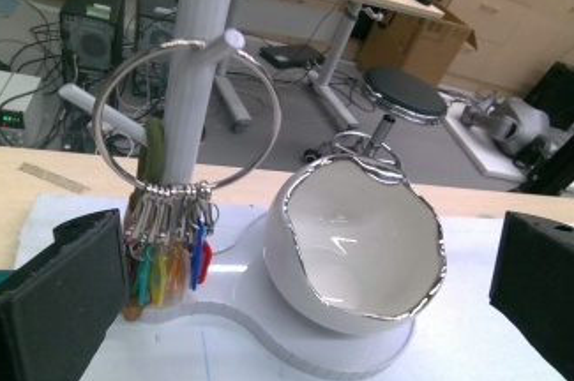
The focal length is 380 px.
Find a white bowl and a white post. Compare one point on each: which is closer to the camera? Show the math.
White bowl: pixel (354, 251), depth ≈ 33.2 cm
White post: pixel (193, 16), depth ≈ 15.2 cm
Depths: 15.2 < 33.2
Closer to the camera: white post
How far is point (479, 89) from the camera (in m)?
3.011
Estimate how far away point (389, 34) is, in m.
2.285
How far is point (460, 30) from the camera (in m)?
2.012
